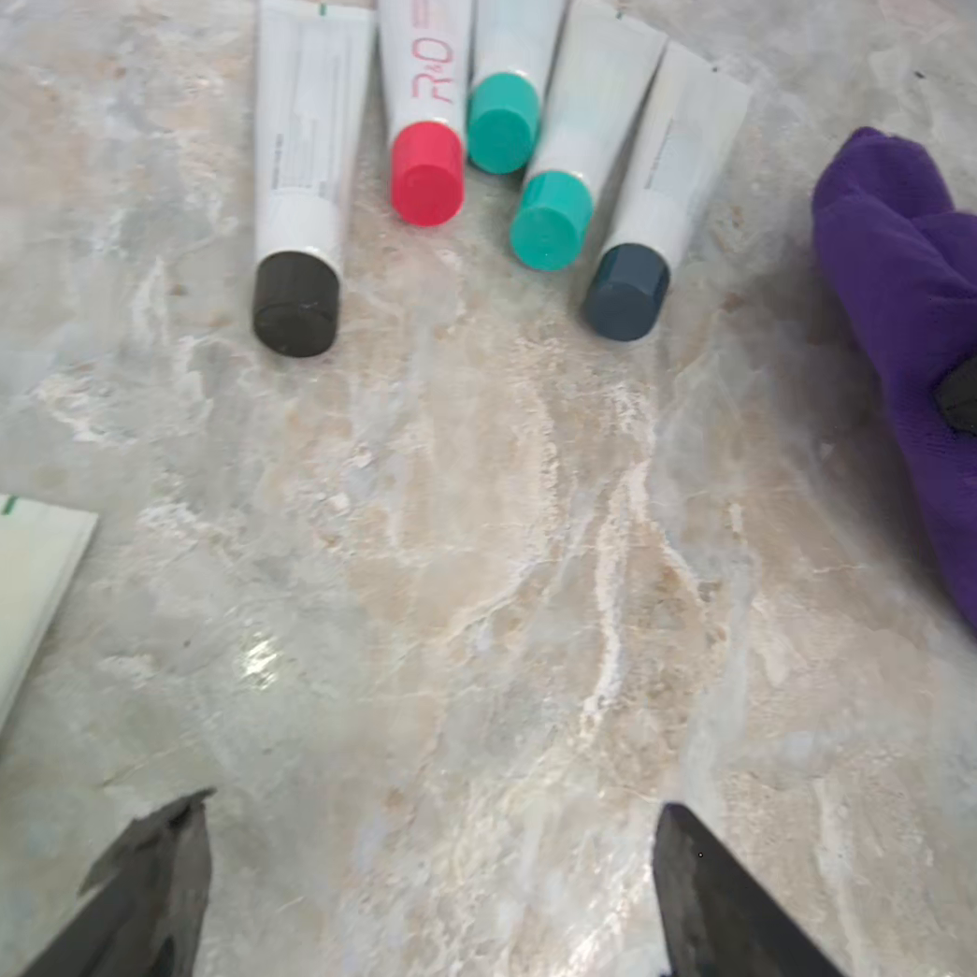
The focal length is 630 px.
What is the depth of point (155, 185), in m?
0.22
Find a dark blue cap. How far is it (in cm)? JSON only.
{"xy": [625, 296], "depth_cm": 22.2}
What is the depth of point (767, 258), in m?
0.27
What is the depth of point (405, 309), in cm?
22.6
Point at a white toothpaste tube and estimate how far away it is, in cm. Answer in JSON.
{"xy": [313, 59], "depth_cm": 24.8}
